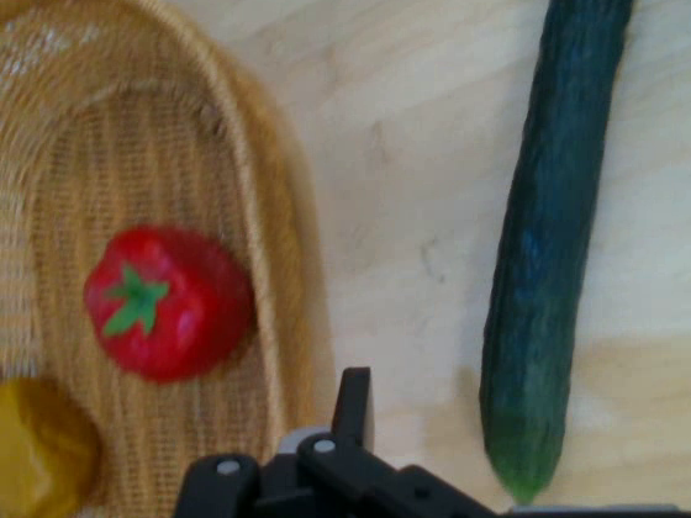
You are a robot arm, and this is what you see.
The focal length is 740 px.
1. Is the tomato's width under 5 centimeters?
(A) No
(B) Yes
A
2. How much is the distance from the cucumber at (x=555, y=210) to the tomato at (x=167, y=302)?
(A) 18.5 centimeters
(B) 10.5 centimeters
A
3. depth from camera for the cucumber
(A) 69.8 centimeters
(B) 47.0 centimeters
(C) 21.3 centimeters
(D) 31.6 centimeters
D
